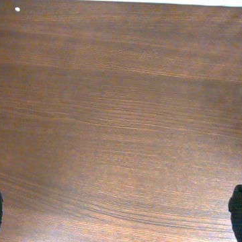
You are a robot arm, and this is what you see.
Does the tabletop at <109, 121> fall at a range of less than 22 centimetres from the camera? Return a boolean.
false
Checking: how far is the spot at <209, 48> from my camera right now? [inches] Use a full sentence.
From where the picture was taken, the spot at <209, 48> is about 16.2 inches away.
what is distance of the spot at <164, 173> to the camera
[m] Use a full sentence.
The estimated depth of the spot at <164, 173> from the camera is 0.388 metres.
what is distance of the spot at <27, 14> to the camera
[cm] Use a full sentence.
The spot at <27, 14> appears at a camera distance of 46.4 centimetres.
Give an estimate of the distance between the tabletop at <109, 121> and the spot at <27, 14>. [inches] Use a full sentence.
A straight line from the tabletop at <109, 121> to the spot at <27, 14> would be 11.6 inches long.
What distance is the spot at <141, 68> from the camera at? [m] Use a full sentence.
The range from the camera to the spot at <141, 68> is 0.421 metres.
